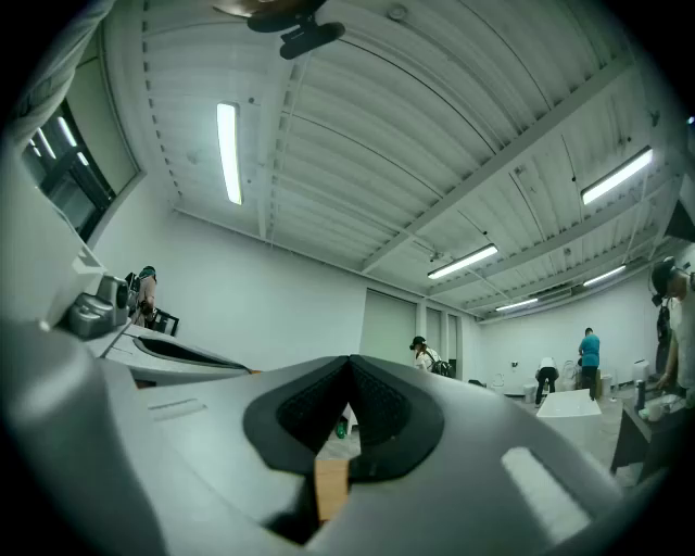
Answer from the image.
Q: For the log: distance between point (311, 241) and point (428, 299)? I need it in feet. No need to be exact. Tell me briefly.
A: Straight line: 10 feet.
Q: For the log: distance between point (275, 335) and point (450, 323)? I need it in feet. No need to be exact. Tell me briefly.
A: Straight line: 14 feet.
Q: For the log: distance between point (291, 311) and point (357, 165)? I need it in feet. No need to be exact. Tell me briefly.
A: Straight line: 7 feet.
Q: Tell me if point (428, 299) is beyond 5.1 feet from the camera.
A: yep
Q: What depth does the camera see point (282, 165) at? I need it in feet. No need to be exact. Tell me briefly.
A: Roughly 5 feet from the viewpoint.
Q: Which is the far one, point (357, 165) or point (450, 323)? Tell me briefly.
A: Looks like point (450, 323).
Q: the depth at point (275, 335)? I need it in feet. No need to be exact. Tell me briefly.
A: 7 feet or so.
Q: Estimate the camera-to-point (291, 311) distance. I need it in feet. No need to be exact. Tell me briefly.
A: That's 8 feet.
